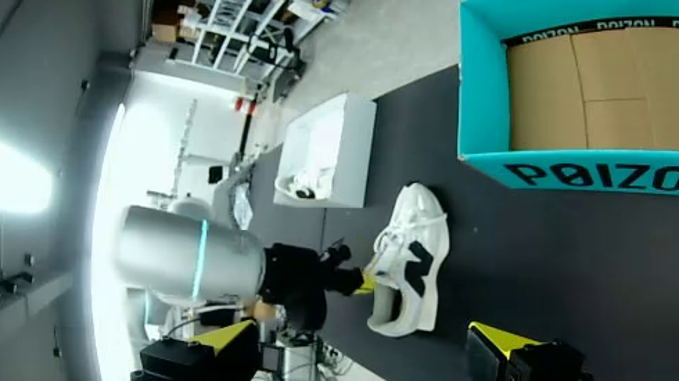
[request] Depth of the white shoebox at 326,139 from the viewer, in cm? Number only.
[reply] 91.0
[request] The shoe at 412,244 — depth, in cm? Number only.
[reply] 50.6
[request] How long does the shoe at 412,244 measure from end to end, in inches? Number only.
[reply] 11.0
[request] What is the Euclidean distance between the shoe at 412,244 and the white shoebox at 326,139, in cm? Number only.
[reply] 54.8
